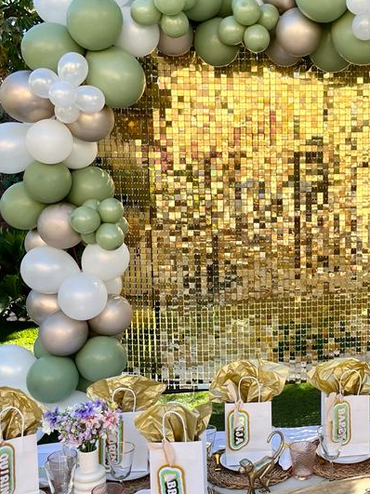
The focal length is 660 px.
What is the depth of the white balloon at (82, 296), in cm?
309.6
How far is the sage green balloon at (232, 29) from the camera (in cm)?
317.0
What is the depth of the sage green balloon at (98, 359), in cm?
318.0
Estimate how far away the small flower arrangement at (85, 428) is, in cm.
188.9
